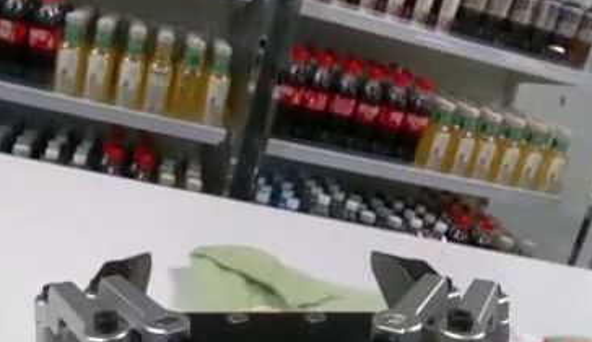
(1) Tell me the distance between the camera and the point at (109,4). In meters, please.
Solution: 1.44 m
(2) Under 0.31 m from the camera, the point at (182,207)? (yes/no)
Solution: no
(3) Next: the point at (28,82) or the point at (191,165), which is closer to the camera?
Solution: the point at (28,82)
